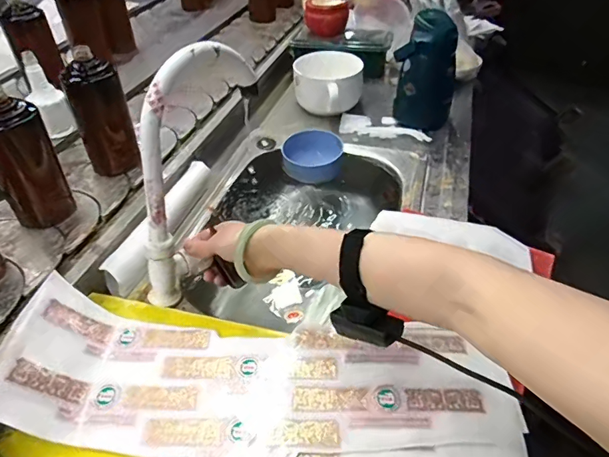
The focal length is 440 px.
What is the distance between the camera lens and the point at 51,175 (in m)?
0.617

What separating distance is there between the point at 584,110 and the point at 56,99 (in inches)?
100.71

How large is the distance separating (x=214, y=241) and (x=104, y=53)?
777 millimetres

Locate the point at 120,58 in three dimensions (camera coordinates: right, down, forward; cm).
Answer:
(-45.8, -42.3, 109.5)

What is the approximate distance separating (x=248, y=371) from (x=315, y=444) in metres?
0.105

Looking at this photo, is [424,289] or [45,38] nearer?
[424,289]

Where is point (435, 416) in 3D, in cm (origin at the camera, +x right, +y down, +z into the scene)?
(12.9, 18.5, 43.2)

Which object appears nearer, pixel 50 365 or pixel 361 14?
pixel 50 365

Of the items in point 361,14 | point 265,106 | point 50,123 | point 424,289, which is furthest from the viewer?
point 361,14

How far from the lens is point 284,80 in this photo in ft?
3.540

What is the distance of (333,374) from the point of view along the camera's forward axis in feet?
1.542

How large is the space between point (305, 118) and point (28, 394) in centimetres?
70.5

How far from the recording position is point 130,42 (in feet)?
3.635

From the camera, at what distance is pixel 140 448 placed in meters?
0.419

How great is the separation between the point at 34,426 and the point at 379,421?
328 millimetres

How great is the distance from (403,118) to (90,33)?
74.0cm

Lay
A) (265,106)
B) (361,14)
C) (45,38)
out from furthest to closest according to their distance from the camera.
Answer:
(361,14), (265,106), (45,38)

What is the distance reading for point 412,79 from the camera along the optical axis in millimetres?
846

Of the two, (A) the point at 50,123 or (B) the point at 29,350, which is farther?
(A) the point at 50,123

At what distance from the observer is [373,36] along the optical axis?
104.8 centimetres

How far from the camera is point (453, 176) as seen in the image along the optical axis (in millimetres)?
757

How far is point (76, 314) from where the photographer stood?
49.4 centimetres

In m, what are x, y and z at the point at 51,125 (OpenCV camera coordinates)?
(-0.444, -0.181, 0.769)
